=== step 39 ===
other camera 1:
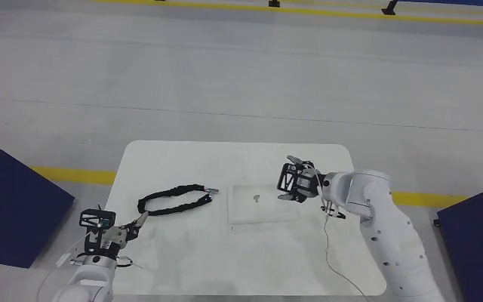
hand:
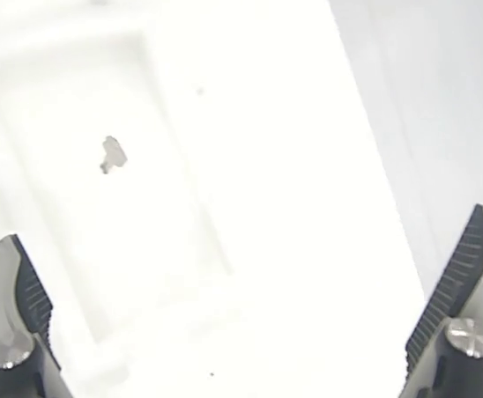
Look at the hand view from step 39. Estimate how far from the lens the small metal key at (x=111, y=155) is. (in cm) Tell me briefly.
Maybe 35.9 cm.
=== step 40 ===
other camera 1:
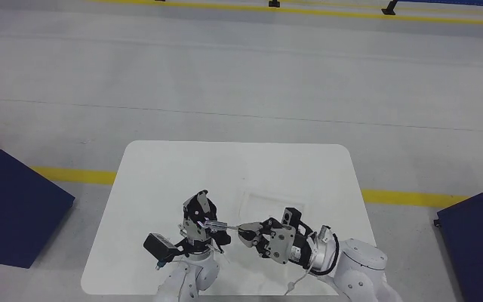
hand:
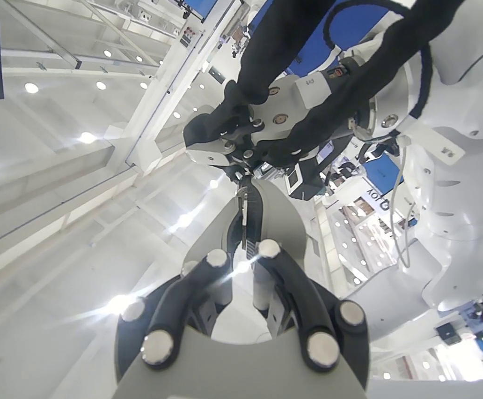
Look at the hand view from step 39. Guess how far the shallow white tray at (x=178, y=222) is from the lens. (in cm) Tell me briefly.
It's about 37.7 cm away.
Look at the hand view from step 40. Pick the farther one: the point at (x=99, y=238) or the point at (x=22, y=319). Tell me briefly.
The point at (x=99, y=238) sits farther back.
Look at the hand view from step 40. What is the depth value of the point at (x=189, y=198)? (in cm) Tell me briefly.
Roughly 655.5 cm.
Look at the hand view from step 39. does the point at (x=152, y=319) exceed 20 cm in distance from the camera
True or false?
true
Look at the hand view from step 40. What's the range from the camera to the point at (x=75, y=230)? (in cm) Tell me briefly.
I'd estimate 473.6 cm.
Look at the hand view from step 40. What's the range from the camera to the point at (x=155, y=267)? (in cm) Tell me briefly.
I'd say 509.3 cm.
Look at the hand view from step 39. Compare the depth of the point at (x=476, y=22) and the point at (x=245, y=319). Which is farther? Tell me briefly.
That would be the point at (x=476, y=22).
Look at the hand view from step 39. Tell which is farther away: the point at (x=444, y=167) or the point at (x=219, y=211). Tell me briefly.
I'd go with the point at (x=444, y=167).
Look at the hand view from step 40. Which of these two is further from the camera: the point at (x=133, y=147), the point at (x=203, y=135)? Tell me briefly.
The point at (x=133, y=147) is the more distant one.
